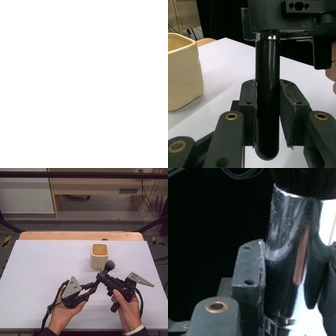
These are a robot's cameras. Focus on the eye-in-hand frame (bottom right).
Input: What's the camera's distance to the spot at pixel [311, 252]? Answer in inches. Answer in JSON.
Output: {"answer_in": 3.2}
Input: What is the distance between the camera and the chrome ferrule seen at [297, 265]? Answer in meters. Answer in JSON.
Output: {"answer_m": 0.084}
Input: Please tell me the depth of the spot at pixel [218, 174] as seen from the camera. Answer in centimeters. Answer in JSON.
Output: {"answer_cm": 149.5}
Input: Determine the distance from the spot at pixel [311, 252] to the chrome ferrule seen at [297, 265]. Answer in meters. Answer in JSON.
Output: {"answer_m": 0.006}
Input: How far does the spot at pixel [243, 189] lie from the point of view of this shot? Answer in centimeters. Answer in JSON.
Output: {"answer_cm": 157.6}
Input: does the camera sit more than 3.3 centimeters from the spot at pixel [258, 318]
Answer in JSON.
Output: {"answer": true}
